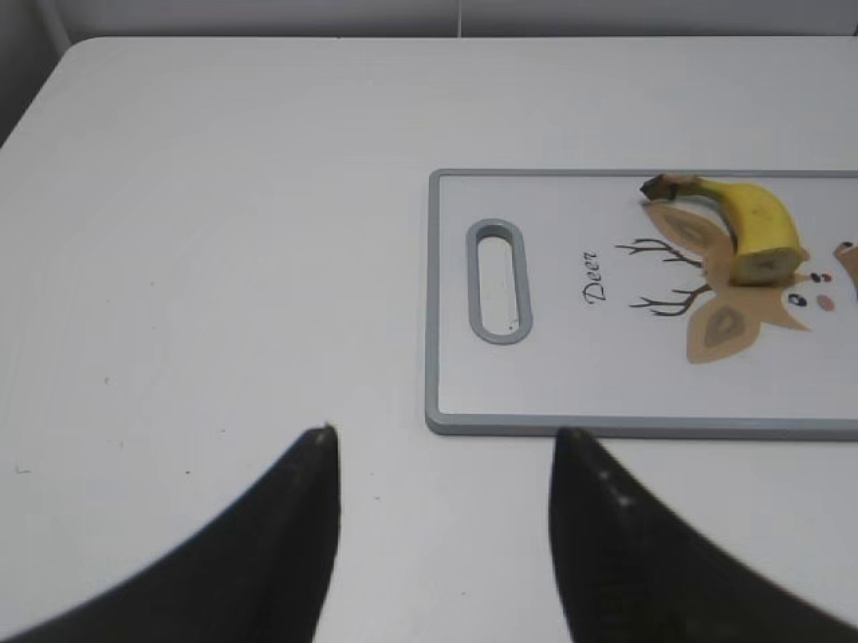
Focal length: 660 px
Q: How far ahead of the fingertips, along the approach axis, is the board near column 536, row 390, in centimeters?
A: 24.2 centimeters ahead.
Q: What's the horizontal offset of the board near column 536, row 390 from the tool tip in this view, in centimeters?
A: Just about 5.7 centimeters to the right.
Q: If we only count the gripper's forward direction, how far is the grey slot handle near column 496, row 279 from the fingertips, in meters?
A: It's 0.322 meters.
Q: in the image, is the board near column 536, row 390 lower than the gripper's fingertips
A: No.
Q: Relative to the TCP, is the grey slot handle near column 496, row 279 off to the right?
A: yes
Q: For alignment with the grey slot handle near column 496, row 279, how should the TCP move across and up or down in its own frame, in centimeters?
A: You'd move 3.9 centimeters to the right and 7.0 centimeters down.
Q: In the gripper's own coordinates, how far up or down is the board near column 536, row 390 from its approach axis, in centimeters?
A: In the end effector's frame, the vertical correction needed to align with the board near column 536, row 390 is 11.2 centimeters down.
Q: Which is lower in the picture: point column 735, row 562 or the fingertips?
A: Point column 735, row 562 is lower in the picture.
